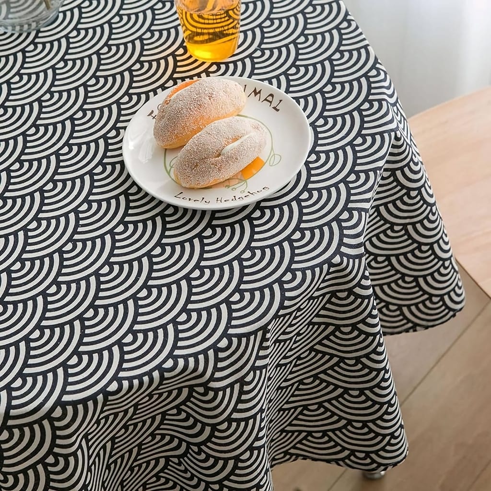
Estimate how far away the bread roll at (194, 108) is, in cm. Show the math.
Edges: (153, 135), (240, 85)
Physical span ≈ 13.0 cm
Apparent span = √((240 − 153)² + (135 − 85)²) = 100 px
Focal length ≈ 650 px
Depth = focal length × physical span / apparent span = 650 × 13.0 / 100 = 84.5 cm
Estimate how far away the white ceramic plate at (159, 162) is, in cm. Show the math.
Edges: (122, 142), (313, 142)
Physical span ≈ 25.2 cm
Apparent span = 313 − 122 = 191 px
Depth = focal length × physical span / apparent span = 650 × 25.2 / 191 = 85.8 cm
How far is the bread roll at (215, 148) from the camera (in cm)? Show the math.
Edges: (179, 184), (260, 123)
Physical span ≈ 12.7 cm
Apparent span = √((260 − 179)² + (184 − 123)²) = 101 px
Depth = focal length × physical span / apparent span = 650 × 12.7 / 101 = 81.7 cm
